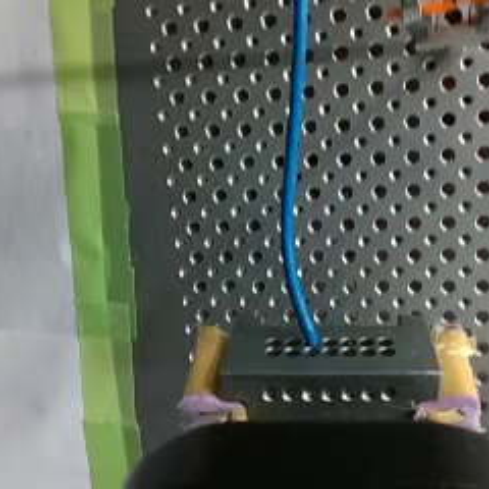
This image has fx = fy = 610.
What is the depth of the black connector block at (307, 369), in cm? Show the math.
True span ~ 3.6 cm
Opposite edges: (221, 369), (437, 369)
Apparent span = 437 - 221 = 216 px
Depth = focal length * true span / apparent span = 610 * 3.6 / 216 = 10.2 cm
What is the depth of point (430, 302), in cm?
37.1
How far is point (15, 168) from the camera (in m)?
0.39
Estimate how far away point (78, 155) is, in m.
0.38
